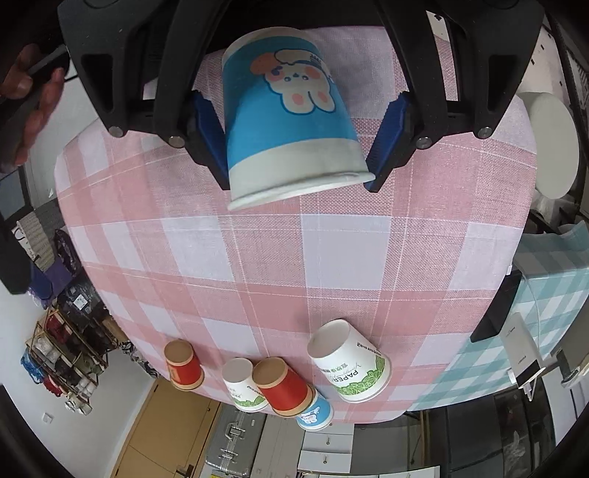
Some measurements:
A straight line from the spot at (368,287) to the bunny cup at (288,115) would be 175 mm long.
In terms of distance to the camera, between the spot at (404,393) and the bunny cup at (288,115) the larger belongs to the spot at (404,393).
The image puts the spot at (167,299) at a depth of 282 mm.
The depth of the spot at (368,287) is 207 mm.
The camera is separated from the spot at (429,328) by 224 mm.
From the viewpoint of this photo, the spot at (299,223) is 185 mm away.
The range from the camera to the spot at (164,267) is 248 mm.
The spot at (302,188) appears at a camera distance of 71 mm.
